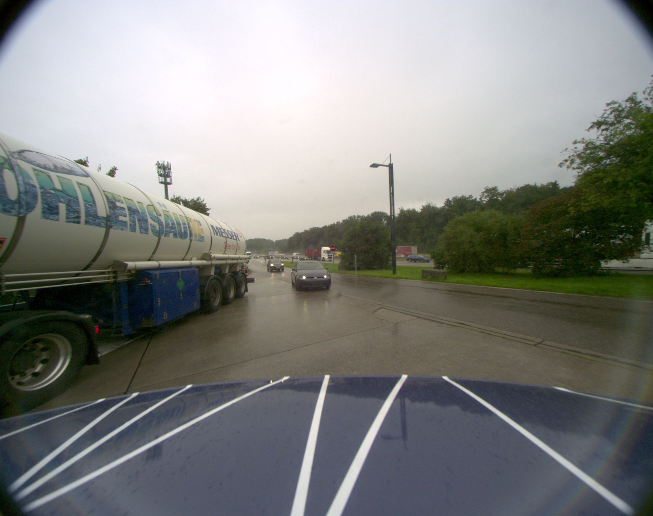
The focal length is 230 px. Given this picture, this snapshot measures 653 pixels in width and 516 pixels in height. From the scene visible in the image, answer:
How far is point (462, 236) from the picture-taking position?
1497 centimetres

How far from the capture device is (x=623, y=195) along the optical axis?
8009 mm

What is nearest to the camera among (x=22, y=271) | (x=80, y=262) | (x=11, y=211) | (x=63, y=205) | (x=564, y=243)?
(x=11, y=211)

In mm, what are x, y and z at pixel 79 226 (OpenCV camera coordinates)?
(-3551, -491, 3281)

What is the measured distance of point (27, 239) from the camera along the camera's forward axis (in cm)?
271

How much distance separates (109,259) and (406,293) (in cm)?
939

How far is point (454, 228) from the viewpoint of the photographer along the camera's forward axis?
49.5 ft

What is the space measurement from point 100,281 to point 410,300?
8309 millimetres

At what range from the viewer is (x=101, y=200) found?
376cm

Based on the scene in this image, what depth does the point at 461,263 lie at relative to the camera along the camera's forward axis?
14.5 meters

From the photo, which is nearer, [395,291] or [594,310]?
[594,310]

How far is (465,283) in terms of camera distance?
11.4 meters

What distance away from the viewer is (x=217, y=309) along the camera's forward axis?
7171 mm

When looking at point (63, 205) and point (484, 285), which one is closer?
point (63, 205)

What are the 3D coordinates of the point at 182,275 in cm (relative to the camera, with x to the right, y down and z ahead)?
(-370, 38, 583)

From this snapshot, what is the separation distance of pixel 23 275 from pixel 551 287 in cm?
1408

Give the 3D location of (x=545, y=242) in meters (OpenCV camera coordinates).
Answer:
(10.30, -0.88, 10.84)

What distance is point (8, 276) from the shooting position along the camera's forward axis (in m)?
2.69

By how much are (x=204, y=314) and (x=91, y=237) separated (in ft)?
11.9

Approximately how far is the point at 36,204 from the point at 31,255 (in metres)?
0.62

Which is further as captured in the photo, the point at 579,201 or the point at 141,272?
the point at 579,201

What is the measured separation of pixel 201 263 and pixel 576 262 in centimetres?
1557

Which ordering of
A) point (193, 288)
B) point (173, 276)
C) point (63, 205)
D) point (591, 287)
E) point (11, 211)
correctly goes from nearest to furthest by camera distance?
point (11, 211), point (63, 205), point (173, 276), point (193, 288), point (591, 287)
